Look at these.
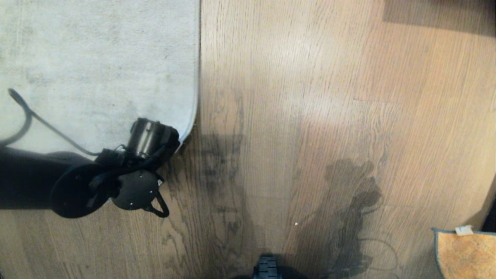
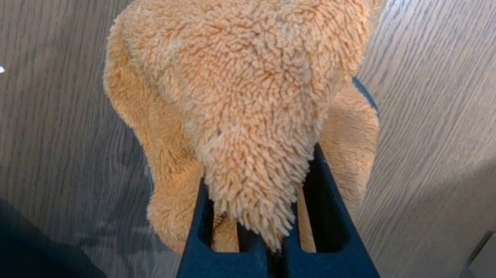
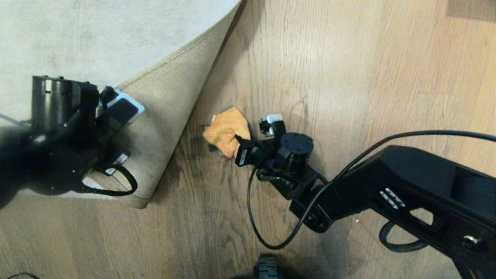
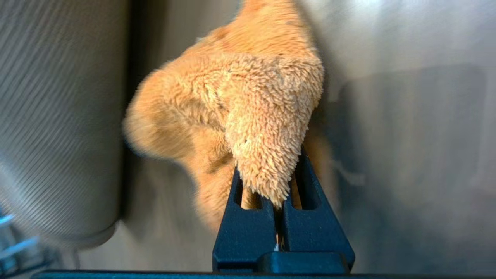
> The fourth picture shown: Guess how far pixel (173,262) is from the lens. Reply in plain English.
The distance between the lens and pixel (173,262) is 0.277 m.
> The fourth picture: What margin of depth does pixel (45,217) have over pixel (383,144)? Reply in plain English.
The additional distance from the camera to pixel (45,217), beyond pixel (383,144), is 0.118 m.
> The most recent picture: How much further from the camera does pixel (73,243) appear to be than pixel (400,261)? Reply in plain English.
Seen from the camera, pixel (73,243) lies further off than pixel (400,261) by about 0.145 m.
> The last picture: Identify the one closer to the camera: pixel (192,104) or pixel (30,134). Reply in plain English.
Comparing pixel (192,104) and pixel (30,134), the smaller distance from the camera belongs to pixel (192,104).
